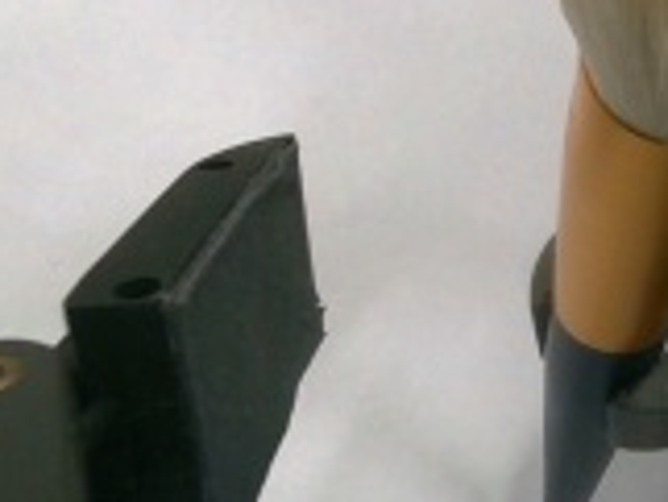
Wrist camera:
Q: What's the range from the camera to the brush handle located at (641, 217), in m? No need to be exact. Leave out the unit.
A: 0.11
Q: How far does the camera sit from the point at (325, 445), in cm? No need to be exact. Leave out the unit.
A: 22
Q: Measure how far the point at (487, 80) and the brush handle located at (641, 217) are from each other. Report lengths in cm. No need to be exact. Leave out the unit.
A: 22
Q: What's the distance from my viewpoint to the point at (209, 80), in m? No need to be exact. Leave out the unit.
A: 0.27
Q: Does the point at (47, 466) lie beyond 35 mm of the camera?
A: yes
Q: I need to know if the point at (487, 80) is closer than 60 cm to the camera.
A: yes
